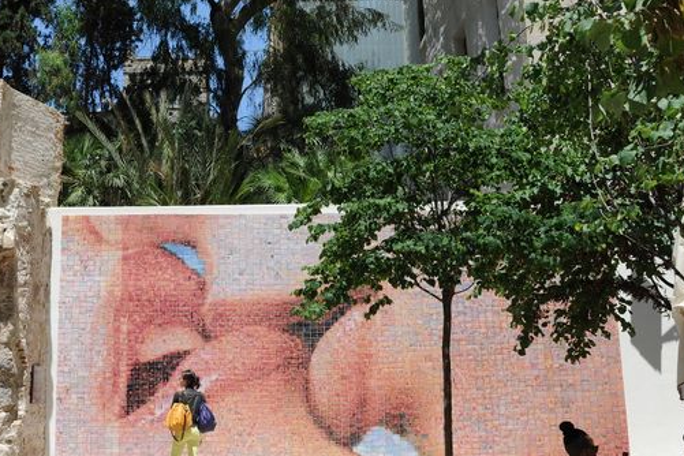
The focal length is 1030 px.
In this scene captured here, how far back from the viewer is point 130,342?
49.1ft

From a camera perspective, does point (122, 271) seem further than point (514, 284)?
Yes

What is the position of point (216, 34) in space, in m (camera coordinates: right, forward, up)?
(-3.06, 24.75, 4.72)

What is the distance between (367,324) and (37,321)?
4.78m

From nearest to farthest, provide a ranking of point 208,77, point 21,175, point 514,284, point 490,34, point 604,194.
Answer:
1. point 604,194
2. point 514,284
3. point 21,175
4. point 490,34
5. point 208,77

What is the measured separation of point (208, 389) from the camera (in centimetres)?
1500

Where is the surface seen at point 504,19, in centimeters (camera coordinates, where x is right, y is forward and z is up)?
(285, 1825, 368)

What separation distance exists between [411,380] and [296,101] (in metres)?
10.8

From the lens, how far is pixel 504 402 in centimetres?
1536

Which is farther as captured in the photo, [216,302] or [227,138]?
[227,138]

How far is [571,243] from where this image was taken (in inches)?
335

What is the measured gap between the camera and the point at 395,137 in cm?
1005

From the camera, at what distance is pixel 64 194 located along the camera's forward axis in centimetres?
1950

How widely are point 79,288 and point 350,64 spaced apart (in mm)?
13115

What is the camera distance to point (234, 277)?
15.2 metres

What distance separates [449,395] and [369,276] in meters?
1.72

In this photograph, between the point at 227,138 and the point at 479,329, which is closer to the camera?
the point at 479,329

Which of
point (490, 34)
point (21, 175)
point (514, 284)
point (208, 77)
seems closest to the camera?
point (514, 284)

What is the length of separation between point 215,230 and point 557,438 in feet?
18.8

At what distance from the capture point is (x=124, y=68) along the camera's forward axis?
84.9ft

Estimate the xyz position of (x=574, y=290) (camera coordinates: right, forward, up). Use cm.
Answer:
(211, 978, -55)

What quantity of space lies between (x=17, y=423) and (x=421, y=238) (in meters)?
6.76

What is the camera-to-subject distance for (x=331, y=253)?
9965mm
